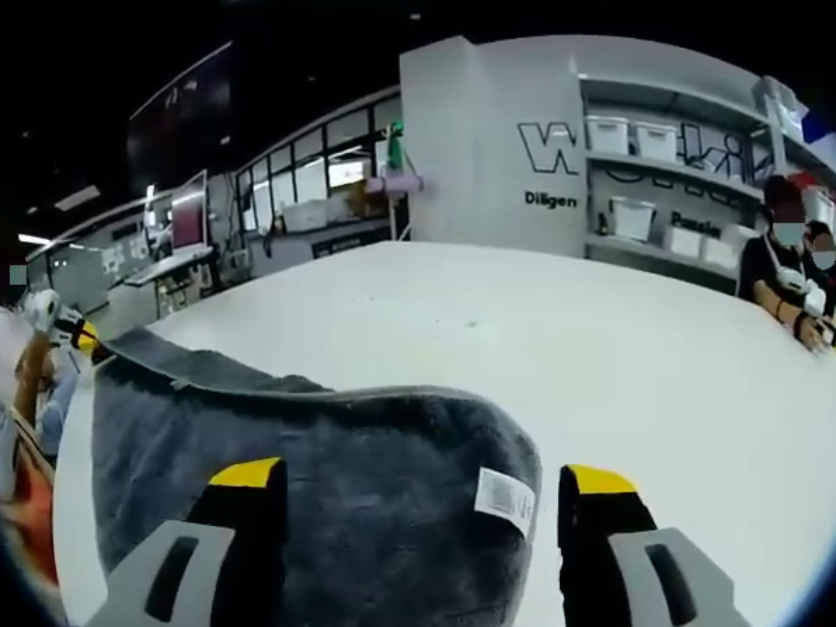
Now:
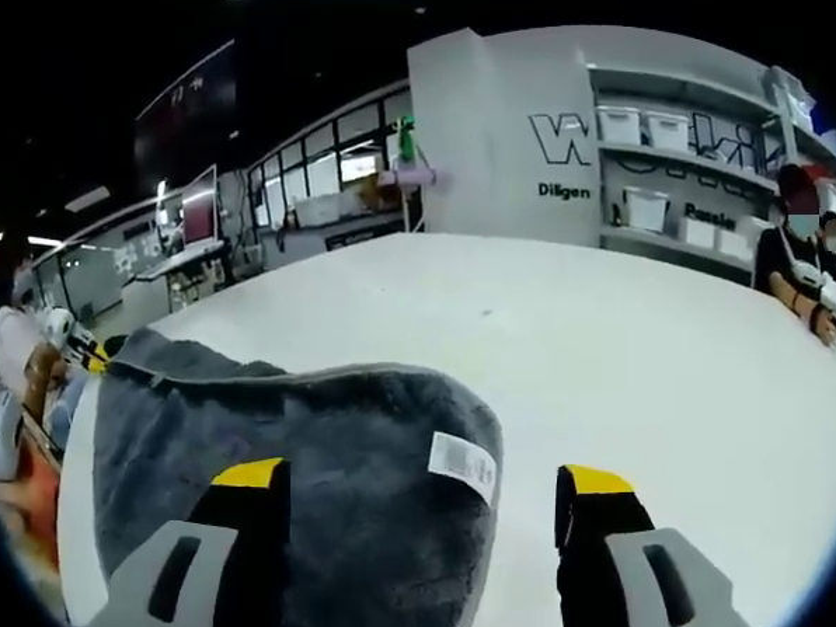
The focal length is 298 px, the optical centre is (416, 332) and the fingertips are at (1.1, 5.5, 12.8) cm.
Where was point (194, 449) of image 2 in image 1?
[207, 463]
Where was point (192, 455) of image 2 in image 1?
[205, 469]
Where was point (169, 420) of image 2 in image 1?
[170, 430]
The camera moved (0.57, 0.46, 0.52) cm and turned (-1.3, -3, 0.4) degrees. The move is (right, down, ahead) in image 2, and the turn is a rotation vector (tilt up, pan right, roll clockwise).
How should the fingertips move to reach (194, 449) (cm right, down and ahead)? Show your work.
Same point in image 1: (207, 463)
Lens distortion: too large to triangulate
Estimated depth ≈ 18.0 cm
Right of the camera ≈ -18.3 cm
Down from the camera ≈ 9.6 cm
Offset = (right, down, depth) - fingertips = (-18.3, 9.6, 18.0) - (1.1, 5.5, 12.8) = (-19.4, 4.1, 5.2) cm
Is that point where the fingertips would close? no
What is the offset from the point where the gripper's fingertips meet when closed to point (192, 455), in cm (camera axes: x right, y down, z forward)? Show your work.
Same point in image 1: (205, 469)
Lens distortion: too large to triangulate
Estimated depth ≈ 17.4 cm
Right of the camera ≈ -18.0 cm
Down from the camera ≈ 9.9 cm
Offset = (right, down, depth) - fingertips = (-18.0, 9.9, 17.4) - (1.1, 5.5, 12.8) = (-19.1, 4.4, 4.6) cm
Is that point where the fingertips would close? no
